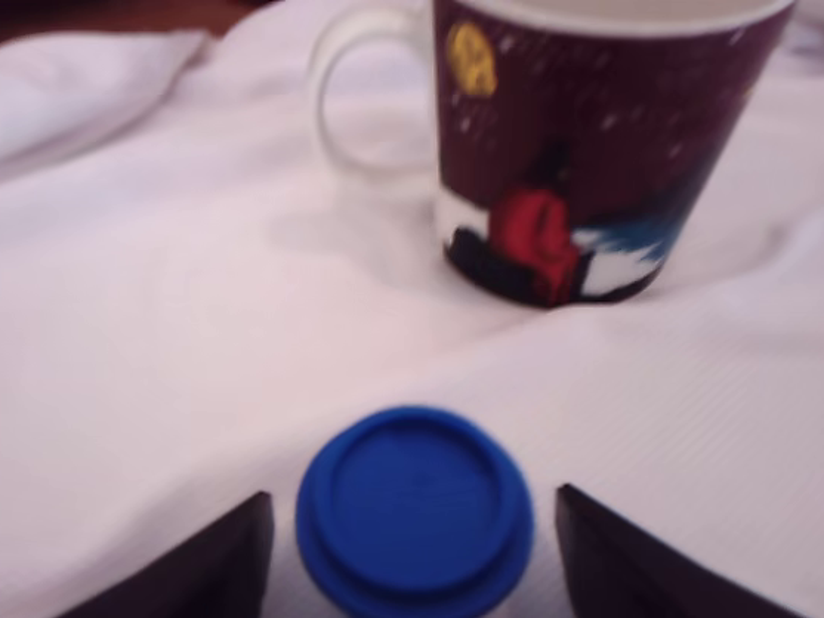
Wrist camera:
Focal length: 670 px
Judging by the image, how wide do you think the blue coffee capsule is?
3.5 centimetres.

Find the distance between the blue coffee capsule at (413, 521) and the white cloth at (127, 370).
9.7 centimetres.

what depth is the blue coffee capsule at
10.1 centimetres.

